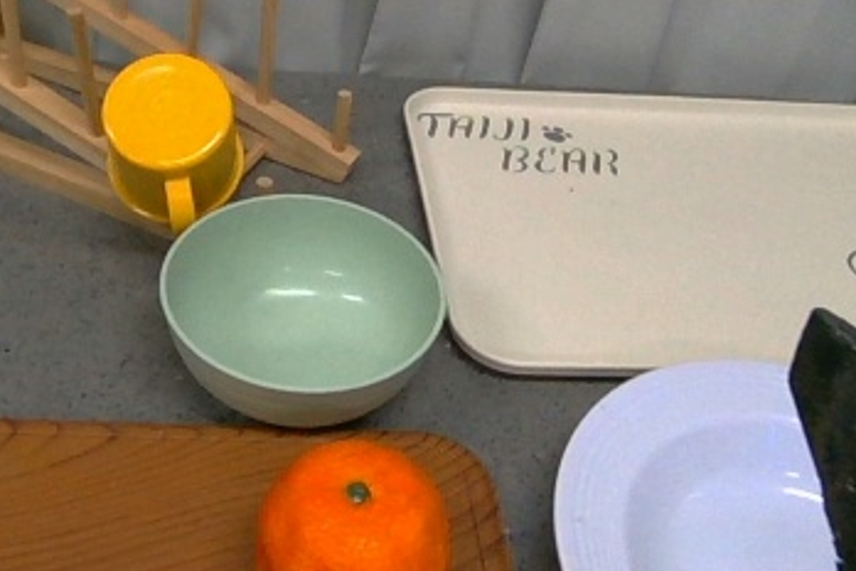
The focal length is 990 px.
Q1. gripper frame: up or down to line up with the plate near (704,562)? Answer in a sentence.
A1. To aim directly at the plate near (704,562), the end effector must shift, in its own frame, down.

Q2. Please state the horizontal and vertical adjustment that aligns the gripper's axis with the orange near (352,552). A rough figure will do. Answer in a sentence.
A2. In the gripper's own frame, pointing the fingers straight at the orange near (352,552) calls for a shift of 1 cm right and 21 cm down.

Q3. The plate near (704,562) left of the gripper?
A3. No.

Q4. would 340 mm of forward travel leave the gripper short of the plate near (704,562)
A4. No.

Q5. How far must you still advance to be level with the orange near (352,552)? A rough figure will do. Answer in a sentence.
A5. For the fingertips to be even with the orange near (352,552), the arm must advance 14 cm.

